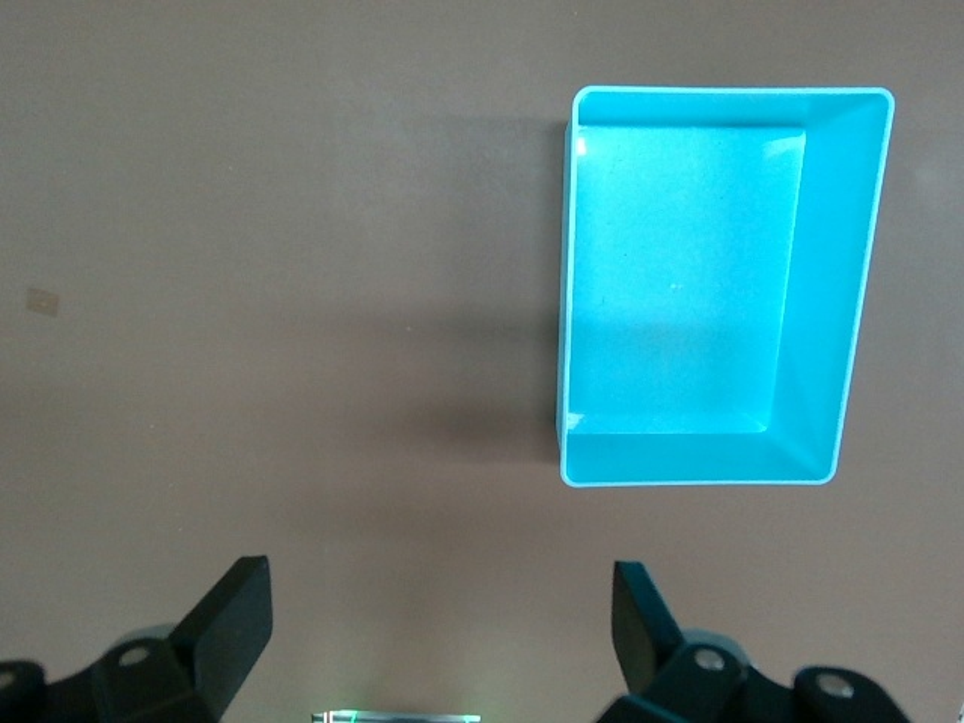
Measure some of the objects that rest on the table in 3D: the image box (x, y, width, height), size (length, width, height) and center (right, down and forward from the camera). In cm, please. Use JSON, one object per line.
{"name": "blue plastic bin", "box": [557, 87, 336, 400], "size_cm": [32.8, 24.4, 9.2], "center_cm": [19.2, -5.9, 52.2]}

